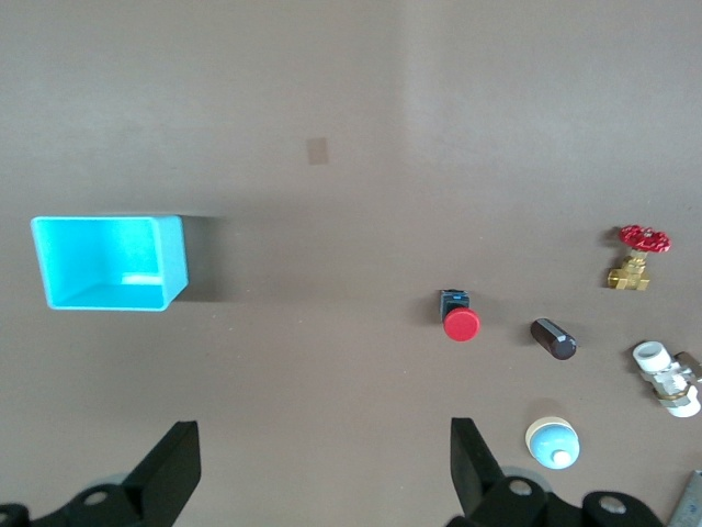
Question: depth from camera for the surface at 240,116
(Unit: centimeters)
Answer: The surface at 240,116 sits about 49.1 cm away.

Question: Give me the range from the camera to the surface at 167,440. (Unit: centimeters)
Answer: Around 13.2 cm.

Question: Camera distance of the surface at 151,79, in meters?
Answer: About 0.488 m.

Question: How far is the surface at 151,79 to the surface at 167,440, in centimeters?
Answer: It's about 48.1 cm.

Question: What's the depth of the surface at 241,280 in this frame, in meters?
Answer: Approximately 0.544 m.

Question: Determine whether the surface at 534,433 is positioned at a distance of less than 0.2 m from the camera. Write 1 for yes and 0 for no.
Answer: 0

